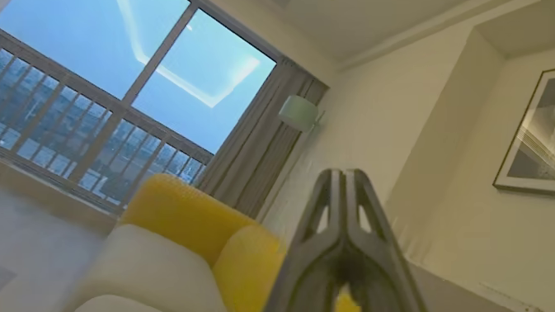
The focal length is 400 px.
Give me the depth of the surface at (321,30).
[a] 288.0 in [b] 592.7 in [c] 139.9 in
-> c
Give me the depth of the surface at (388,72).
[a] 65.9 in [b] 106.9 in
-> b
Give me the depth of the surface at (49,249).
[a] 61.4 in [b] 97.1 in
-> b
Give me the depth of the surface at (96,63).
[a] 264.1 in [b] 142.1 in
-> b
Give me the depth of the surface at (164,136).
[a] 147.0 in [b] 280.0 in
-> a
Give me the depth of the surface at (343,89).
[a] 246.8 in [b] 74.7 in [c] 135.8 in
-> c
